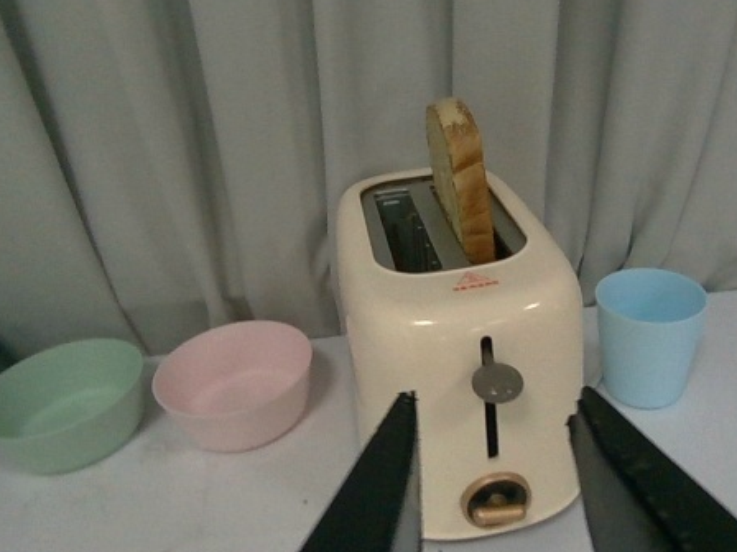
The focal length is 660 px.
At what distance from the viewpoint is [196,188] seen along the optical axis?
0.507m

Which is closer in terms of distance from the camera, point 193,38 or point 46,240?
point 193,38

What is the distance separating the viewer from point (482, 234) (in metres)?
0.381

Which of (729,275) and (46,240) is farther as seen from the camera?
(729,275)

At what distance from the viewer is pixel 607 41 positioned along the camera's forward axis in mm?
465

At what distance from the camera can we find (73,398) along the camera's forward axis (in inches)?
21.73

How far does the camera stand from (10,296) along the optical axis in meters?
0.547

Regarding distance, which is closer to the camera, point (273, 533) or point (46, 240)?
point (273, 533)

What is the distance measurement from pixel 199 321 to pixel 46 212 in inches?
5.90

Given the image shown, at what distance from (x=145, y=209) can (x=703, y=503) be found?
0.502 meters

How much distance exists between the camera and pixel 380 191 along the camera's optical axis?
1.583 ft

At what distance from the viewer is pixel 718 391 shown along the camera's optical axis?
481 mm

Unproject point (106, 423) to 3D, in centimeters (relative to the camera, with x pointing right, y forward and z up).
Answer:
(-18.7, 48.4, -10.5)

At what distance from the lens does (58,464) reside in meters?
0.479

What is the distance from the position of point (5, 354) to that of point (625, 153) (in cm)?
54.3

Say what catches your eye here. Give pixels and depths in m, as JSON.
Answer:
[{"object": "toaster", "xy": [463, 347], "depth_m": 0.322}]

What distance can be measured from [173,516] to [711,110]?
0.482m

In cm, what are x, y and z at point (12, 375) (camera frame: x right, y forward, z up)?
(-27.6, 52.8, -7.7)
